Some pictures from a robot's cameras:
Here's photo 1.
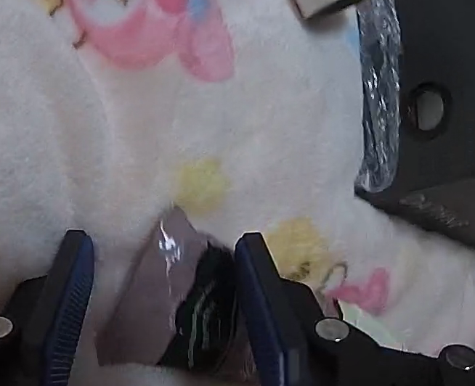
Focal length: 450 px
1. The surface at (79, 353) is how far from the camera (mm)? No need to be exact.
around 92mm
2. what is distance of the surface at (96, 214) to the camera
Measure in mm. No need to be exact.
around 98mm
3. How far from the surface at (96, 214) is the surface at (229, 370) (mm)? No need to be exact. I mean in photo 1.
around 56mm
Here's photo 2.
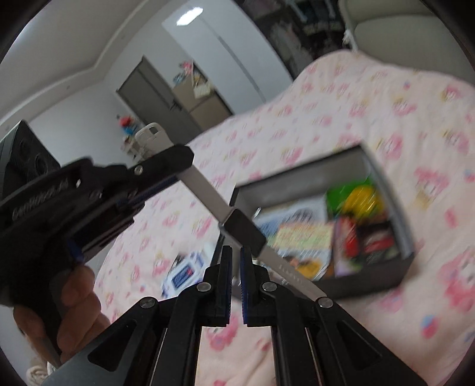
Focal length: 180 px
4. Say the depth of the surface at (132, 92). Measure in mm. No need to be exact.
around 2278mm
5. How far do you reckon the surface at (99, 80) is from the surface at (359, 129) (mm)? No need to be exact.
around 3764mm
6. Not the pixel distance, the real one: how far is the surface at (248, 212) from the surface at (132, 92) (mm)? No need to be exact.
around 3117mm
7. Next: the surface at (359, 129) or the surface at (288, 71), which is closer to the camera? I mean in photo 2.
the surface at (359, 129)
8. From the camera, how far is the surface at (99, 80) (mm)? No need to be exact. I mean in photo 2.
around 2024mm
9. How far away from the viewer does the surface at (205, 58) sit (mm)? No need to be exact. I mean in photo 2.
around 1498mm
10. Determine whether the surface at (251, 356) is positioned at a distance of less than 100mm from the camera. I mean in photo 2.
no
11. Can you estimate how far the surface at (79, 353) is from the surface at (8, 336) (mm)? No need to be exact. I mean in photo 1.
around 25mm
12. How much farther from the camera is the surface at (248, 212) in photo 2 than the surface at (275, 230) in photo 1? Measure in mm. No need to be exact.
300mm
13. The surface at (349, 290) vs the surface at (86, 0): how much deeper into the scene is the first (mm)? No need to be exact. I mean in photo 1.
around 53mm
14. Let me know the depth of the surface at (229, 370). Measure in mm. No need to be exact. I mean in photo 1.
around 115mm
